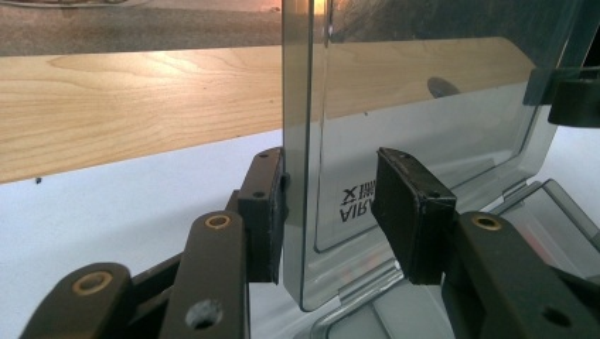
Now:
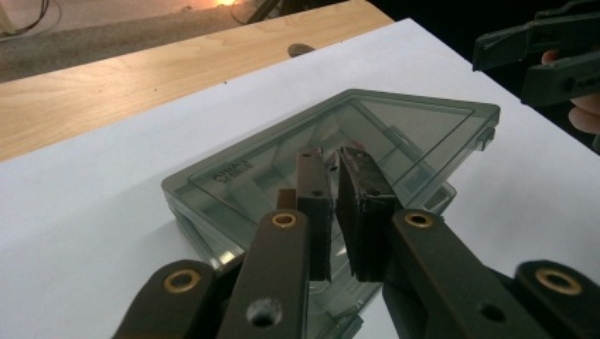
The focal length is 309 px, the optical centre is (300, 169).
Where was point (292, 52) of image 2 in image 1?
[431, 88]
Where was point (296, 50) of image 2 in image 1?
[436, 85]
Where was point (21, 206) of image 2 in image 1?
[70, 257]
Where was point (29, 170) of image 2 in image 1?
[95, 194]
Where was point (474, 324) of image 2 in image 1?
on the gripper
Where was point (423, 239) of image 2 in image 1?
on the gripper
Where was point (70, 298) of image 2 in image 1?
out of view
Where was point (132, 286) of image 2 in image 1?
out of view
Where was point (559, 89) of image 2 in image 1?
moved
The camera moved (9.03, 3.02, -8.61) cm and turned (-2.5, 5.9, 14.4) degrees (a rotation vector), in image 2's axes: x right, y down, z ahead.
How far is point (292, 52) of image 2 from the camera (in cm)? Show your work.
In image 1: (431, 88)
Lens distortion: small
Corrected for the turn = (431, 88) rotated by (2.5, -5.9, -14.4) degrees = (372, 51)
Parallax in x = 372 - 292 = 80 px
Pixels from centre = 372 - 300 = 72 px
Depth = (focal length · move right - pixels from centre · move ahead) / parallax = (309 · 9.03 - 72 · (-8.61)) / 80 = (2790.27 - (-619.92)) / 80 = 3410.19 / 80 = 42.6 cm
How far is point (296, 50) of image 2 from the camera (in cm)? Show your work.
In image 1: (436, 85)
Lens distortion: small
Corrected for the turn = (436, 85) rotated by (2.5, -5.9, -14.4) degrees = (376, 47)
Parallax in x = 376 - 296 = 80 px
Pixels from centre = 376 - 300 = 76 px
Depth = (focal length · move right - pixels from centre · move ahead) / parallax = (309 · 9.03 - 76 · (-8.61)) / 80 = (2790.27 - (-654.36)) / 80 = 3444.63 / 80 = 43.1 cm
